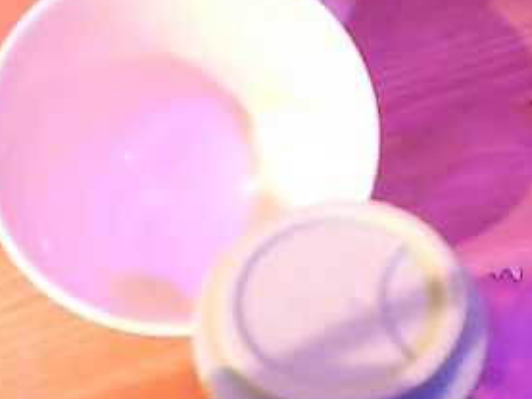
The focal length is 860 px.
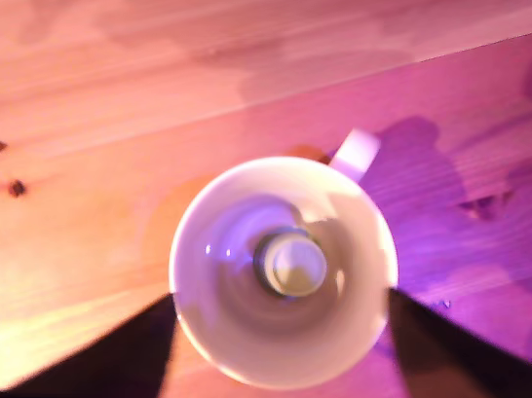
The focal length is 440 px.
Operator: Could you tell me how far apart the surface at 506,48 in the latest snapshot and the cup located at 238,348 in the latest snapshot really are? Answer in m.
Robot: 0.217m
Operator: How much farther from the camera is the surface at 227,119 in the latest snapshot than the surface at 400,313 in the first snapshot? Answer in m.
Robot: 0.151m
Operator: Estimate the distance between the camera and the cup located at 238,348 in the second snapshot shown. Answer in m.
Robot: 0.169m
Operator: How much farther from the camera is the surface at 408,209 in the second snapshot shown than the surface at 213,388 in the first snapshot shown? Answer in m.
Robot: 0.145m
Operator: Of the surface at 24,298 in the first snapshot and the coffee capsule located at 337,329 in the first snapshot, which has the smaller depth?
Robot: the coffee capsule located at 337,329 in the first snapshot
